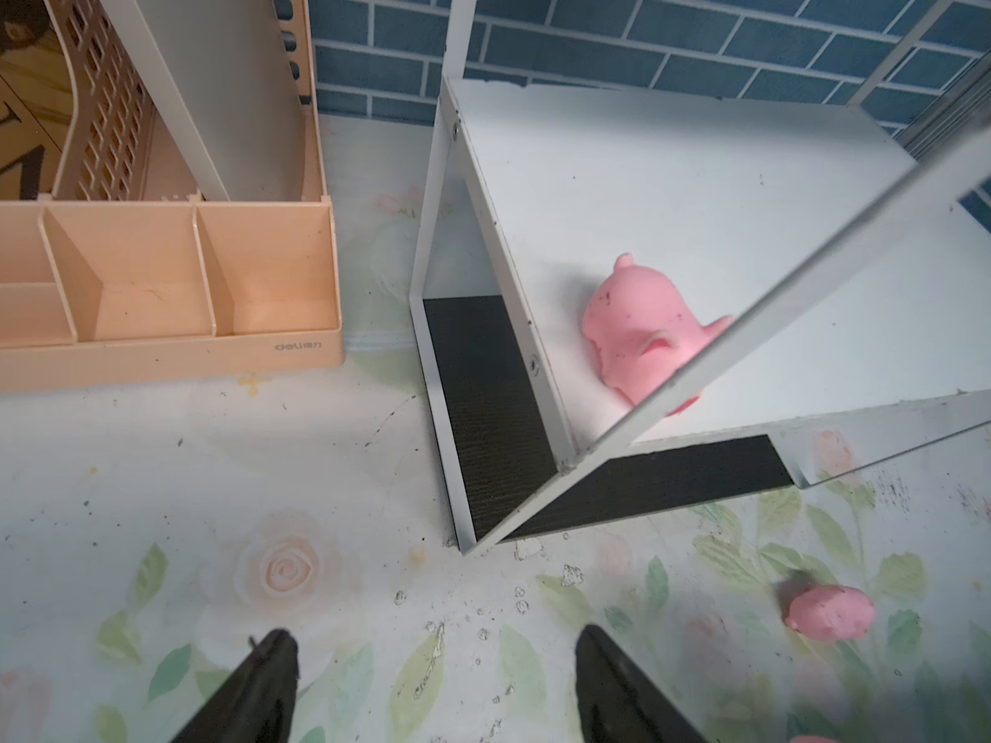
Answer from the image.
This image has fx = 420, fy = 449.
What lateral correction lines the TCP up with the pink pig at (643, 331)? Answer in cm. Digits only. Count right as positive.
6.3

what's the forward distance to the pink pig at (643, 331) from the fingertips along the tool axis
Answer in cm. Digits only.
5.8

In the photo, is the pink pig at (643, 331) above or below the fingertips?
above

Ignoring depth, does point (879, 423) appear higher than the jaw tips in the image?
yes

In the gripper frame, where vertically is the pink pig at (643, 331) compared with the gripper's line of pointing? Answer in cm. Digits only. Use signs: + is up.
4.8

